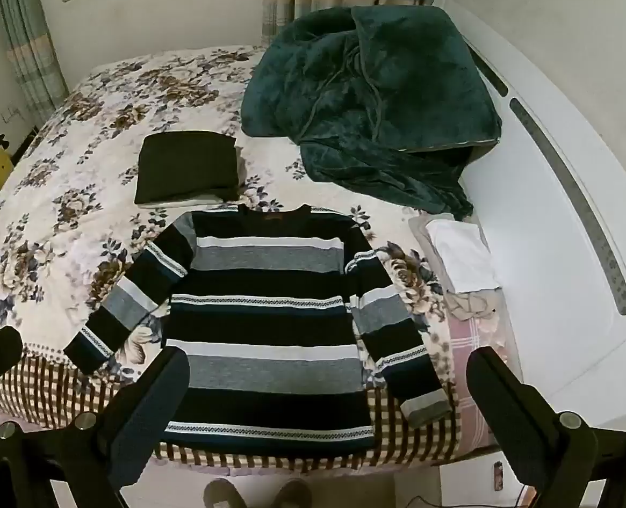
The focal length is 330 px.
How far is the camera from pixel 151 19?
133.6 cm

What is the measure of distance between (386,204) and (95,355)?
29.25 inches

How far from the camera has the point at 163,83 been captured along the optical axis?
109.7 cm

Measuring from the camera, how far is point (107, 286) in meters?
0.62

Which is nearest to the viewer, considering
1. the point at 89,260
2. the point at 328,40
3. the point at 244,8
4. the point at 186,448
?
the point at 186,448

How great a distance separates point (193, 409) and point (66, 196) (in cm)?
73.4

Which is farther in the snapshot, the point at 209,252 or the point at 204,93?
the point at 204,93

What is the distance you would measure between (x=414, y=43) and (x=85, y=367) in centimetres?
120.1

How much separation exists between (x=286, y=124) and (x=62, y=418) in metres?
0.93

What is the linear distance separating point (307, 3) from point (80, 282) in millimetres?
1510

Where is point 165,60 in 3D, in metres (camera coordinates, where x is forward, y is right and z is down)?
(1.209, -0.673, -0.872)

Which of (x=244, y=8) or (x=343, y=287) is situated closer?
(x=343, y=287)

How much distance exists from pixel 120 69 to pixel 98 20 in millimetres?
575

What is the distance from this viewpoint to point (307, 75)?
2.998 feet

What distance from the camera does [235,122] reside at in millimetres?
954

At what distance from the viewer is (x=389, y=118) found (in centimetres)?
86.9

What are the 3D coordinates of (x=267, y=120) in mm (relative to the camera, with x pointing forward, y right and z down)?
(934, -139, -401)

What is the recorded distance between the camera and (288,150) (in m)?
0.92

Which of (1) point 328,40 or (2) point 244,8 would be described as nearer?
(1) point 328,40

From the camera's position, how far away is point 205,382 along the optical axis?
53.6 centimetres

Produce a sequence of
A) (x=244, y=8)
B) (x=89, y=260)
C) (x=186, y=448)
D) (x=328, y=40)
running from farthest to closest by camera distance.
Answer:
(x=244, y=8), (x=328, y=40), (x=89, y=260), (x=186, y=448)

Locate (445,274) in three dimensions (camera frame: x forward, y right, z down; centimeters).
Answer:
(70.6, 29.8, 4.5)

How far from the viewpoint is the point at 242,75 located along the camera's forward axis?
3.607ft
